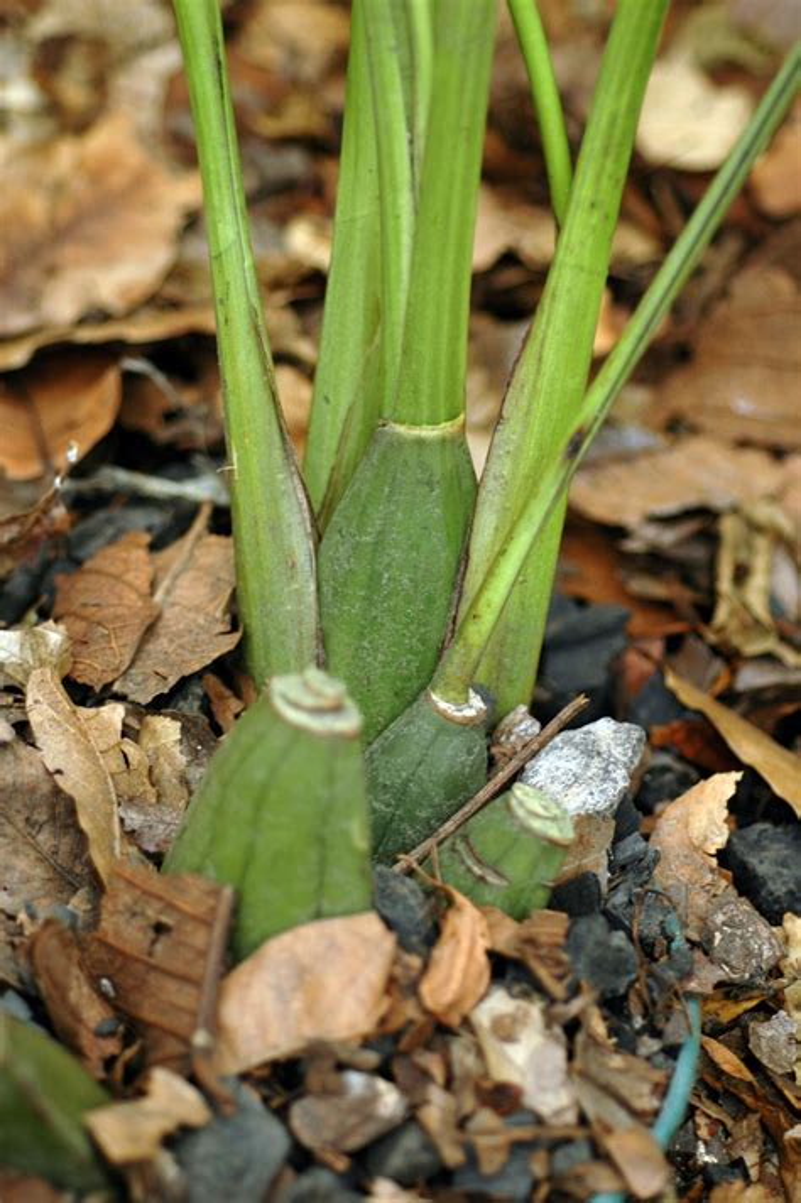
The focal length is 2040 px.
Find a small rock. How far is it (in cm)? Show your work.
Pixel: (588, 784)
Edge pixels: (575, 876), (599, 718)
Size in pixels = sqrt((599 - 575)^2 + (876 - 718)^2) = 160 px
Actual size ≈ 2.9 cm
Distance = focal length * actual size / size in pixels = 2040 * 2.9 / 160 = 37.0 cm
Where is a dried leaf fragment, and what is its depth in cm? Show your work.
Pixel: (75, 766)
Edge pixels: (36, 669), (112, 870)
Size in pixels = sqrt((112 - 36)^2 + (870 - 669)^2) = 215 px
Actual size ≈ 3.8 cm
Distance = focal length * actual size / size in pixels = 2040 * 3.8 / 215 = 36.1 cm
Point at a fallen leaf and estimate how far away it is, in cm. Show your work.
Pixel: (675, 482)
Edge pixels: (570, 497), (781, 467)
Size in pixels = sqrt((781 - 570)^2 + (497 - 467)^2) = 213 px
Actual size ≈ 5.5 cm
Distance = focal length * actual size / size in pixels = 2040 * 5.5 / 213 = 52.7 cm
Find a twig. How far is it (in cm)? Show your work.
Pixel: (494, 784)
Edge pixels: (396, 872), (587, 696)
Size in pixels = sqrt((587 - 396)^2 + (872 - 696)^2) = 260 px
Actual size ≈ 4.6 cm
Distance = focal length * actual size / size in pixels = 2040 * 4.6 / 260 = 36.1 cm
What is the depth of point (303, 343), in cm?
54.8
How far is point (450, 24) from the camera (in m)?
0.322
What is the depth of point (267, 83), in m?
0.642
